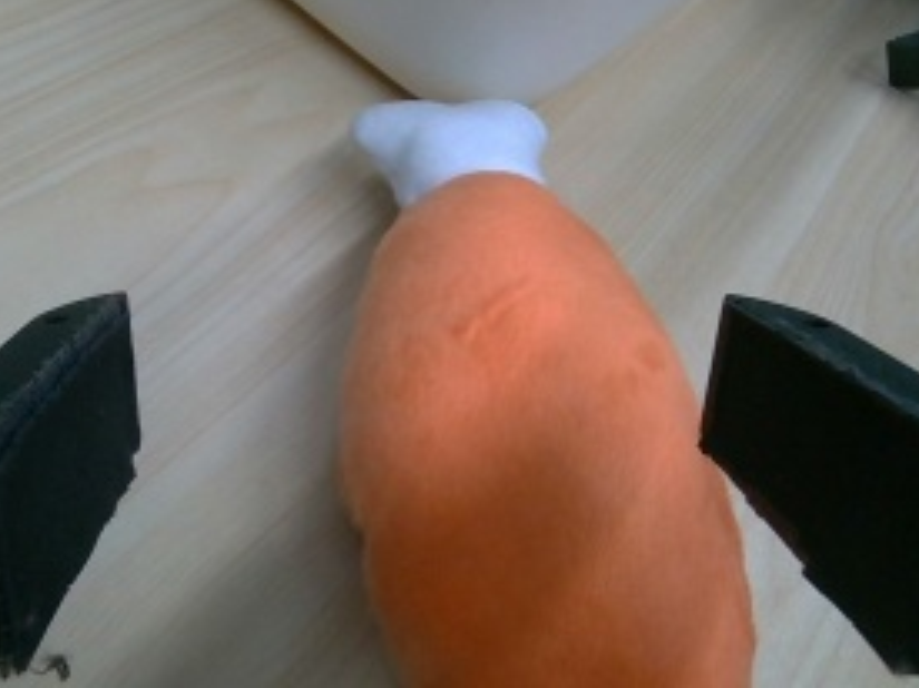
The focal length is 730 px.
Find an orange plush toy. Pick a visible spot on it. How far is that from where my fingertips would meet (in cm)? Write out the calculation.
Where the fingertips would meet: at (423, 329), depth: about 11.2 cm
Orange plush toy: at (536, 492), depth: about 11.5 cm
Forward = object depth - fingertip depth = 11.5 - 11.2 = 0.3 cm
Right of the fingertips: about 1.8 cm
Down from the fingertips: about 2.6 cm
Distance = sqrt(forward^2 + right^2 + down^2) = sqrt(0.3^2 + 1.8^2 + 2.6^2) = 3.2 cm
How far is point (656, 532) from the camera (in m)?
0.11
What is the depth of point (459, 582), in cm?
11.2
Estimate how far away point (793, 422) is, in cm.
8.0
